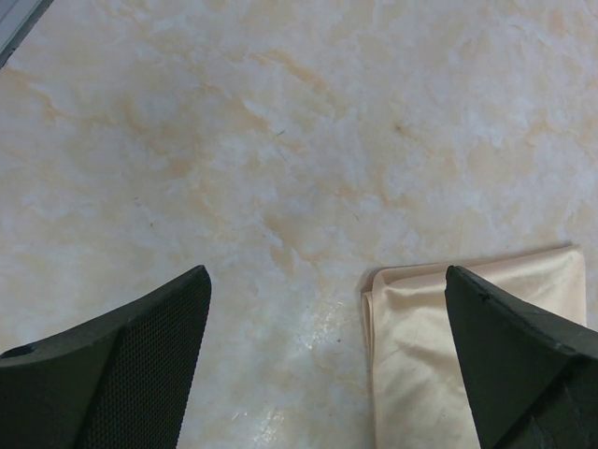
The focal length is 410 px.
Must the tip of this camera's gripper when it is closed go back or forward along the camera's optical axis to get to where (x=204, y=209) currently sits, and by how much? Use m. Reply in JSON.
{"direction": "forward", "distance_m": 0.139}

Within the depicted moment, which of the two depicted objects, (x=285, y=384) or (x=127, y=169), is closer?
(x=127, y=169)

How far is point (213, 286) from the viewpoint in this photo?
11.51 inches

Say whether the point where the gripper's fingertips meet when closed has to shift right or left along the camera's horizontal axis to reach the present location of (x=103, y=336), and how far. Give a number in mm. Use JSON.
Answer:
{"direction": "left", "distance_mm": 51}

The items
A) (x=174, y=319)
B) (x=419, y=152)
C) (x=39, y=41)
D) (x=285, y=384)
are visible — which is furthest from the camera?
(x=419, y=152)

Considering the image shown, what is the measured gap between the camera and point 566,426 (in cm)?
6.9

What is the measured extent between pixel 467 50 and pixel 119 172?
303mm

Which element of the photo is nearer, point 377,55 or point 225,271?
point 225,271

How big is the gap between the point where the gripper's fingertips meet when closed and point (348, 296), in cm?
18.2

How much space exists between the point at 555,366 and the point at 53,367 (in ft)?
0.29

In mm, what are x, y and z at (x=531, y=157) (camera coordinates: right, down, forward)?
(225, -65, 374)

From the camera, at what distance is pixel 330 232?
0.32 m

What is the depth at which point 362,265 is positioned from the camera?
1.070ft

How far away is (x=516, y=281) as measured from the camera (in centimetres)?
37.5

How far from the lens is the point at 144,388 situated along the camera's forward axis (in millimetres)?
99

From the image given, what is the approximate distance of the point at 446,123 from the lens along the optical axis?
344 mm

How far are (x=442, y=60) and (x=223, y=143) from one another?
0.20 metres

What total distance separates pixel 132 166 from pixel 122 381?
21.0 centimetres

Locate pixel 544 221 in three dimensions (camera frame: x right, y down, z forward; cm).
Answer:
(24.4, -0.3, 38.3)

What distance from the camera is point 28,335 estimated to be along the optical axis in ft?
0.85

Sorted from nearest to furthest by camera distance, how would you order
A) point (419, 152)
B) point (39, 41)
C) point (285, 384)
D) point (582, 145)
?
point (39, 41) < point (285, 384) < point (419, 152) < point (582, 145)

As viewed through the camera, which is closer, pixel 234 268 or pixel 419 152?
pixel 234 268

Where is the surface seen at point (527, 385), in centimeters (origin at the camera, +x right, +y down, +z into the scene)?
(5.0, 3.5, 8.4)

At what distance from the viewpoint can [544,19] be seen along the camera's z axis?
1.222 feet

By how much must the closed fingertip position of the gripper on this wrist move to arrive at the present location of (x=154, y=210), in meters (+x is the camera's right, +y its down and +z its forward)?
(-0.107, -0.029, 0.130)

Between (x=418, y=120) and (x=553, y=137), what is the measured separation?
0.524 feet

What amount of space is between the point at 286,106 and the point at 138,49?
0.342 feet
